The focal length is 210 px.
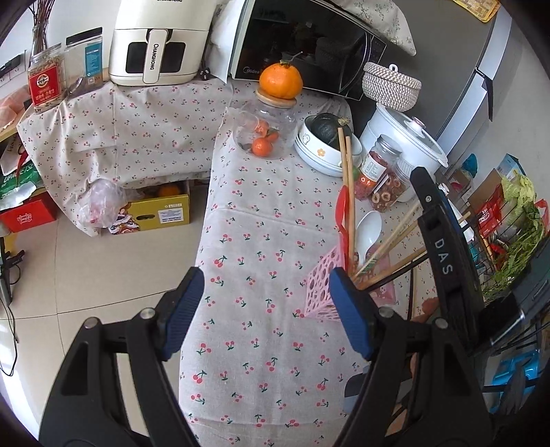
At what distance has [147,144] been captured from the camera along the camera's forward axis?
429 millimetres

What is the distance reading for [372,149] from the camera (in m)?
0.374

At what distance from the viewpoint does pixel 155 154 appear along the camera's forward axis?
1.495 feet

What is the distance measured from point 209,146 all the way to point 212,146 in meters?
0.011

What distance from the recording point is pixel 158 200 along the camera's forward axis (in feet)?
1.685

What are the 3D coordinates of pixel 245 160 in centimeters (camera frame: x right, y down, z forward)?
(-4.0, -11.0, 40.6)

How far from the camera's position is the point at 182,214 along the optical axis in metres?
0.588

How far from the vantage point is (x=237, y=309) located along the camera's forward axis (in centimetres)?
24.0

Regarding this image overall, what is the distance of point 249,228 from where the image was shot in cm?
31.6

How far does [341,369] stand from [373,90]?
0.586 meters

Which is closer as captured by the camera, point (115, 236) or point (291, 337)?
point (291, 337)

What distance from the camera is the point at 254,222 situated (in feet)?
1.065

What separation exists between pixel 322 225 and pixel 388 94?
0.376 meters

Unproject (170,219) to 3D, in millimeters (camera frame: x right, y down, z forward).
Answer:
(-286, 10, 590)

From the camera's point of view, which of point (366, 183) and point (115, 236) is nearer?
point (366, 183)

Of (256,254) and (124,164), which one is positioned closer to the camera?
(256,254)

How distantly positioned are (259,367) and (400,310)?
0.262m
